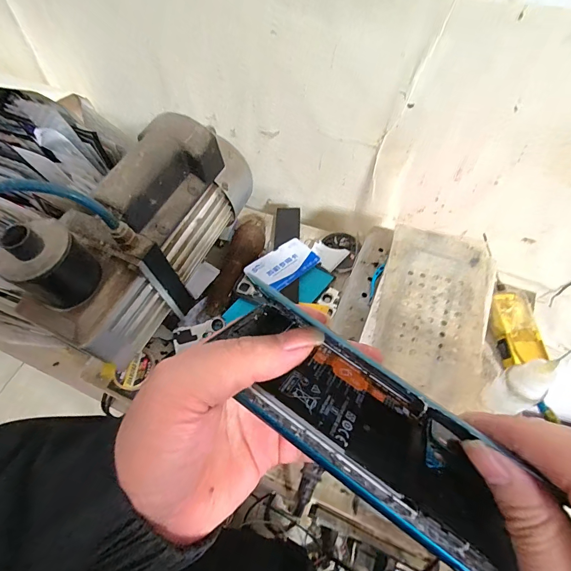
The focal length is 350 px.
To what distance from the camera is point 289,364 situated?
0.15 meters

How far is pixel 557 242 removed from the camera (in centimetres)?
42.4

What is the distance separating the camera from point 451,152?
39.6 cm

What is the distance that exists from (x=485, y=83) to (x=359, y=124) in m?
0.13

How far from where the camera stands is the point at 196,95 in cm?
47.9

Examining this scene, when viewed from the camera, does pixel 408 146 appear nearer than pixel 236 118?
Yes

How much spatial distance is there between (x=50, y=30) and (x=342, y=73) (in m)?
0.43

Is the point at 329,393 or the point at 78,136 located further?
the point at 78,136

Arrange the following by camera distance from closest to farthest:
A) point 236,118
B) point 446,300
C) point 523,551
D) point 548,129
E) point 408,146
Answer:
point 523,551 < point 446,300 < point 548,129 < point 408,146 < point 236,118

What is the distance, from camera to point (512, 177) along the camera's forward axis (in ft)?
1.27

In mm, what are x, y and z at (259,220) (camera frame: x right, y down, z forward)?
(-35, -87, 474)

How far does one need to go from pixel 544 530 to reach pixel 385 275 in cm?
20.5

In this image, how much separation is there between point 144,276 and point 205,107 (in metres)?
0.29

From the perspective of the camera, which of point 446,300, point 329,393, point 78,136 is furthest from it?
point 78,136

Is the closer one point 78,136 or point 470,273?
point 470,273

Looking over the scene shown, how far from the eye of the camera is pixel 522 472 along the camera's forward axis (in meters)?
0.13

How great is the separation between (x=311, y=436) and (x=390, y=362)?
0.14 meters

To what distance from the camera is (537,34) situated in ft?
0.93

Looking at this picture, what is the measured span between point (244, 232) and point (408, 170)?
21.8 cm

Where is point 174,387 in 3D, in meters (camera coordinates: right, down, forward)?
(-0.042, 0.039, 0.134)

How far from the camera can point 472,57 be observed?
0.32 metres

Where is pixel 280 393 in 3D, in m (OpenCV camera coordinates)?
(-0.002, 0.049, 0.161)

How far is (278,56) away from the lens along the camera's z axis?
0.39 meters
